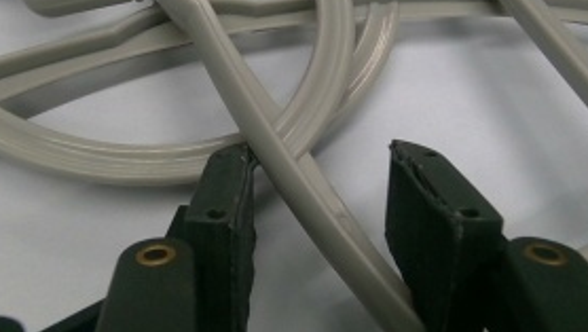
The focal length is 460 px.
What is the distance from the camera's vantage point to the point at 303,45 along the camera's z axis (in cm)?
13.5

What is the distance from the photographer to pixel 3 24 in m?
0.121

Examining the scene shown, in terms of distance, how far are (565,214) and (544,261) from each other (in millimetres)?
72

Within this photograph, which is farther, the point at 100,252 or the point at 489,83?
the point at 489,83

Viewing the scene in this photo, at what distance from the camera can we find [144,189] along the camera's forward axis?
0.359ft

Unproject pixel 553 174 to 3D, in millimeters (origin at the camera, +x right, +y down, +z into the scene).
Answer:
(74, 2, 134)

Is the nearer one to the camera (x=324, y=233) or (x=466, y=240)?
(x=466, y=240)

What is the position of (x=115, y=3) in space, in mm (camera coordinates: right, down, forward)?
(-46, -41, 113)

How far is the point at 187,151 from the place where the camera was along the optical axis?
10.9 centimetres

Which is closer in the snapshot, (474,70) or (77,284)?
(77,284)

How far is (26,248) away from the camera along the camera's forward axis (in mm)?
99

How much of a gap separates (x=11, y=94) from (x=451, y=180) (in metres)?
0.101

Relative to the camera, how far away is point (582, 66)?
0.410ft

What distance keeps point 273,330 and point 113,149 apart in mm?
55

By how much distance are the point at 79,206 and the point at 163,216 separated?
20 mm

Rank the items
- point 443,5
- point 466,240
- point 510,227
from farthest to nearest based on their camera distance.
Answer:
point 443,5, point 510,227, point 466,240

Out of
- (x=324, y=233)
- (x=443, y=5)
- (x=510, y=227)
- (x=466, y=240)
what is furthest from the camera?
(x=443, y=5)

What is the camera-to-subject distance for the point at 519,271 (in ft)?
0.213

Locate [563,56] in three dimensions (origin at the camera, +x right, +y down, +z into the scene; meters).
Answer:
(0.074, -0.030, 0.128)

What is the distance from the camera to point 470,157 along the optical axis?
5.17 inches

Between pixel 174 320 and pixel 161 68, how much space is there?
0.086 m

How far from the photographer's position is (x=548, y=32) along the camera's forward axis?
13.1 centimetres

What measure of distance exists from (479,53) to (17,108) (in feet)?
0.443
